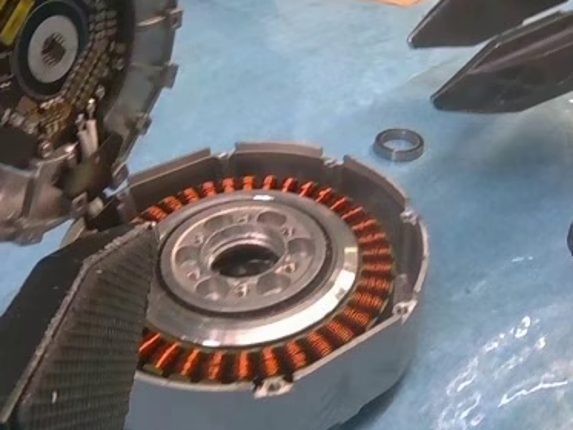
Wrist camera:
Who's farther from the camera here, the spot at (x=570, y=349) or the spot at (x=108, y=330)? Tell me briefly.
The spot at (x=570, y=349), I'd say.

i need the depth for the spot at (x=412, y=426)
Use mm. Roughly is fine. Answer in a sentence.
The depth is 152 mm.

I'd like the distance from the camera to the spot at (x=160, y=303). Use mm. Roughly is fine. Tell me briefly.
Roughly 151 mm from the viewpoint.

Let me check the distance from the spot at (x=397, y=22) to the silver hub near (x=248, y=258). Use mm. Roughly is fine. Tell me briefly.
roughly 262 mm

